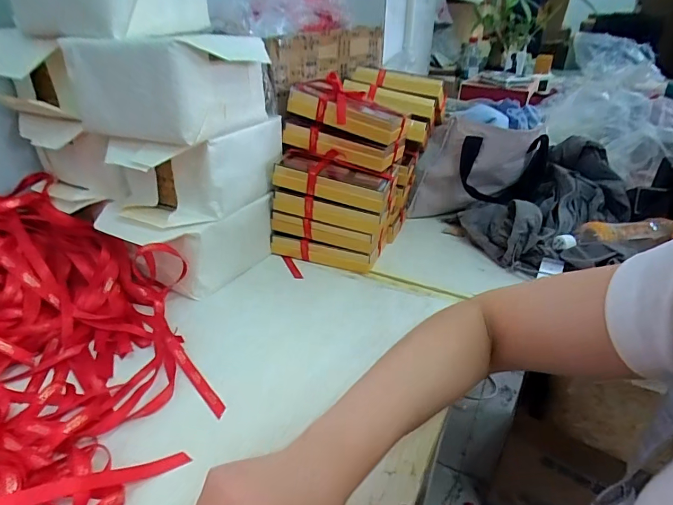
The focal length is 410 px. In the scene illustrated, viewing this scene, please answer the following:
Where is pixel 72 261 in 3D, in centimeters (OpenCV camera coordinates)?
(-35.3, 1.2, 55.1)

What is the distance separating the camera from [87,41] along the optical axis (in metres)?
0.461

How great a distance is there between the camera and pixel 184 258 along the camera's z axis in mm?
535

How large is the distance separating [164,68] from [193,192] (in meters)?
0.155

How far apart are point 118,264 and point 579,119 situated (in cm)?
89.0

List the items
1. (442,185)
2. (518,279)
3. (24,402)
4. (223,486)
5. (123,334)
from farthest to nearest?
1. (442,185)
2. (518,279)
3. (123,334)
4. (24,402)
5. (223,486)

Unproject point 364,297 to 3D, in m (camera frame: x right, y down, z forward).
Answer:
(0.040, 0.064, 0.583)

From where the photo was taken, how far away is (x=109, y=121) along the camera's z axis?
495 millimetres

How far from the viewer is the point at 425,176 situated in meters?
0.764

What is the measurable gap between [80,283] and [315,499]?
1.489ft

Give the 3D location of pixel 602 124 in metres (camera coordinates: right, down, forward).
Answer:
(0.519, -0.249, 0.803)

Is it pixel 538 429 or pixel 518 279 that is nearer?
pixel 518 279

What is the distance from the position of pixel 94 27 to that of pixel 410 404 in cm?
51.2

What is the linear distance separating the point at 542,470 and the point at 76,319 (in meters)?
0.925

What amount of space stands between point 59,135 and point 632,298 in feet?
2.181

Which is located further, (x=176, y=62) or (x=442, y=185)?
(x=442, y=185)

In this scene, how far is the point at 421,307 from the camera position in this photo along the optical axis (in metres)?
0.564

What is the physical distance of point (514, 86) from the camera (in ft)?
3.020

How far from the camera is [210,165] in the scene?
516mm

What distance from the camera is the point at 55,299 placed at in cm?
49.8

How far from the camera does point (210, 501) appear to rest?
233 mm

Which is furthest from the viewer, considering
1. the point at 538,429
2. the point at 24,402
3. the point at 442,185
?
the point at 538,429

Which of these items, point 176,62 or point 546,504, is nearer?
point 176,62
